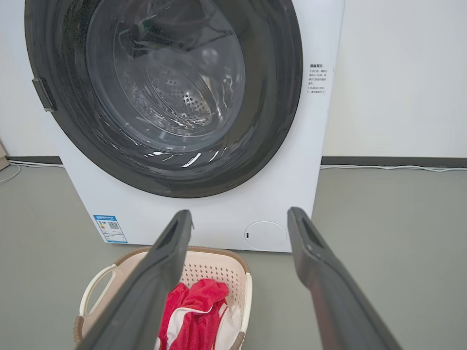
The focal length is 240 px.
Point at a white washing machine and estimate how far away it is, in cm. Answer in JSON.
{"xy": [183, 83], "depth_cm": 52.4}
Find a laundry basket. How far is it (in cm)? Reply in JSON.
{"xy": [217, 264], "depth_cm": 56.1}
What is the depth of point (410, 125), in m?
1.067
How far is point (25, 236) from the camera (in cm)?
87.4
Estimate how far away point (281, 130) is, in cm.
47.8
